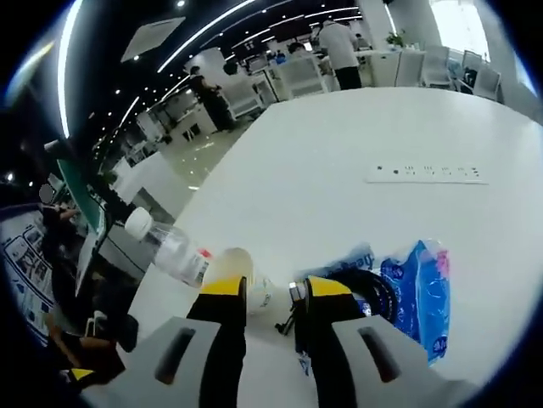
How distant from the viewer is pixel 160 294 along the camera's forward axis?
0.943ft

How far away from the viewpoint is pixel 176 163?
3.60 meters

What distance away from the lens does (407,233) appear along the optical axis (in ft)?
0.65

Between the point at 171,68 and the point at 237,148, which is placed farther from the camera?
the point at 171,68

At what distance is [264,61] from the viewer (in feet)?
8.42

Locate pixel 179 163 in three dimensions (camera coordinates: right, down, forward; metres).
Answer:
(-2.084, -0.816, 3.494)

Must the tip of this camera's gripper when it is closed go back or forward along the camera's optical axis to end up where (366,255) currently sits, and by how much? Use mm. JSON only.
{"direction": "forward", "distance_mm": 61}

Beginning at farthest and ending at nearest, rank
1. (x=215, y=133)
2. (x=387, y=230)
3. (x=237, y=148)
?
(x=215, y=133) > (x=237, y=148) > (x=387, y=230)

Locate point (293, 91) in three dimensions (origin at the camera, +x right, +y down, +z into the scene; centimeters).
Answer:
(23.2, -135.3, 192.0)

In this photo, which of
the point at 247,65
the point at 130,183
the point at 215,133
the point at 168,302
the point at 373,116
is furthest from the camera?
the point at 215,133

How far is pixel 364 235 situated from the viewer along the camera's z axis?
228mm

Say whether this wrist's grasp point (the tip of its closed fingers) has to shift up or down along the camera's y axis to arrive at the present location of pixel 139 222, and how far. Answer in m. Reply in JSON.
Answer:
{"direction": "up", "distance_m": 0.034}

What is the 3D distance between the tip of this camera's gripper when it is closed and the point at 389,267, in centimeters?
12.7

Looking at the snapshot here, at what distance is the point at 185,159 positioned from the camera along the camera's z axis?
3.50 m

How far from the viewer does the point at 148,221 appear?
15.1cm

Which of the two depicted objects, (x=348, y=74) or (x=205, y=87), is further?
(x=205, y=87)

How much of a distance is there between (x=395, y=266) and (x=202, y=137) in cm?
473.7

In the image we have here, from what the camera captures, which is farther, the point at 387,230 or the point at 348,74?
the point at 348,74

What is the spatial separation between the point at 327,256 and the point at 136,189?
185.7cm

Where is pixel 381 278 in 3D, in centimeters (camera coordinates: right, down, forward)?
(11.9, 8.6, 16.0)

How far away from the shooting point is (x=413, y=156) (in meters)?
0.27

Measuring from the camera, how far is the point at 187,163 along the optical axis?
10.569ft

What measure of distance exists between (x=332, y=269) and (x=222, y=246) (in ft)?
0.68

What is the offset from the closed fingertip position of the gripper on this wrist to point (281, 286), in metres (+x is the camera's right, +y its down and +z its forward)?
(-0.002, 0.062, 0.100)

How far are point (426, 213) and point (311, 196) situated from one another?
20.2cm

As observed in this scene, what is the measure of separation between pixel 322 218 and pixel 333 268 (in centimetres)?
9.7

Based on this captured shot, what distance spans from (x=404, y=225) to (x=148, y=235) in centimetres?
32.3
